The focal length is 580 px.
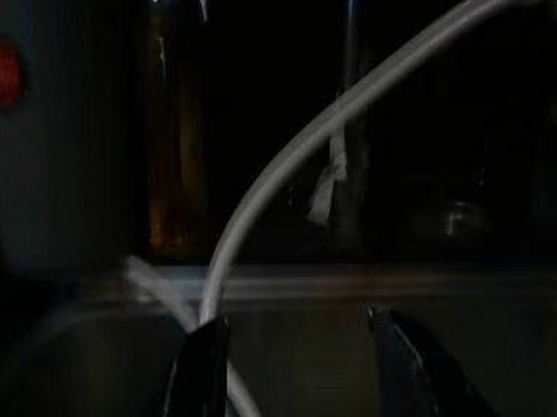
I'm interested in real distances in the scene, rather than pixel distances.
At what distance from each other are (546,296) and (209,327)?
0.45 metres

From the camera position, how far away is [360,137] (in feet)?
1.61

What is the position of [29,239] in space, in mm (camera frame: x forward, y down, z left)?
(451, 24, 200)

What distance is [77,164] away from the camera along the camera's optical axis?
17.46 inches

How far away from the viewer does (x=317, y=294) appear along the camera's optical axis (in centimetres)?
48.5

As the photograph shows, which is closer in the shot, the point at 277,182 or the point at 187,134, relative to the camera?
the point at 277,182

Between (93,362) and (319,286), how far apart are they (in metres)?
0.20

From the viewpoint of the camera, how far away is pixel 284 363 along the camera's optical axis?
482 millimetres

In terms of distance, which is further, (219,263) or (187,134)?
(187,134)

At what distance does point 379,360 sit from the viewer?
109mm

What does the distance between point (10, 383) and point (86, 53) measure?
0.795 ft

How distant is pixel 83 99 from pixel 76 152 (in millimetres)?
40

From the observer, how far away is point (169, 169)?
497 millimetres

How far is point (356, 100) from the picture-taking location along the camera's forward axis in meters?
0.40

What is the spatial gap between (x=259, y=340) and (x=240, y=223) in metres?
0.15

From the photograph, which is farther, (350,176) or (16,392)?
(350,176)

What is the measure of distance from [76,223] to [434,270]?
302mm

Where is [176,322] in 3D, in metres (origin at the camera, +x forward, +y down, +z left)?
(0.473, 0.094, 0.086)

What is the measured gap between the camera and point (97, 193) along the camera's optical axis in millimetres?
457

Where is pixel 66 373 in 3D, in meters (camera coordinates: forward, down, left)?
(0.439, 0.130, 0.167)

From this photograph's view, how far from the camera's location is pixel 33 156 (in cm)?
43.4
